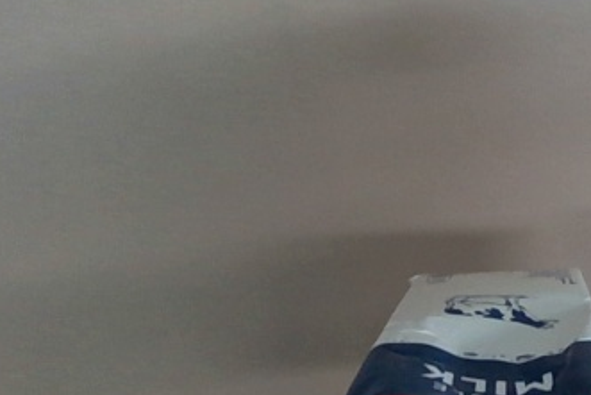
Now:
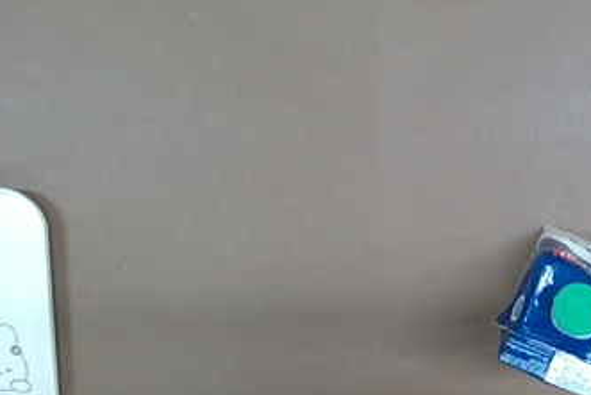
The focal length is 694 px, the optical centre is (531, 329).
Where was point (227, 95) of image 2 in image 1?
[63, 124]
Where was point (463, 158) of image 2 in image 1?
[443, 167]
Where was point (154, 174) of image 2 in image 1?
[0, 253]
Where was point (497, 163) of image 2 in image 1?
[496, 168]
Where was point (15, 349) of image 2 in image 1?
out of view
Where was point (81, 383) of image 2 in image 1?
out of view
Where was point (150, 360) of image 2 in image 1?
out of view
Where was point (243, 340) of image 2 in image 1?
out of view
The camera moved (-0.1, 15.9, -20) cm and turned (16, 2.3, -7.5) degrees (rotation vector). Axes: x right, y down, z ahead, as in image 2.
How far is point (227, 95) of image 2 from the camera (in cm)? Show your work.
Match in image 1: (63, 124)
Lens distortion: too large to triangulate
Depth ≈ 58.0 cm
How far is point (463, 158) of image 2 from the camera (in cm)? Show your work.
Match in image 1: (443, 167)
Lens distortion: small
With the camera's turn undone = (443, 167) rotated by (-16, -2.3, 7.5) degrees = (426, 351)
Shift in y = 351 - 158 = 193 px
Pixels from centre = 351 - 329 = 22 px
Depth = (focal length * move down - pixels from centre * move ahead) / shift = (694 * 15.9 - 22 * (-20)) / 193 = (11034.6 - (-440)) / 193 = 11474.6 / 193 = 59.5 cm
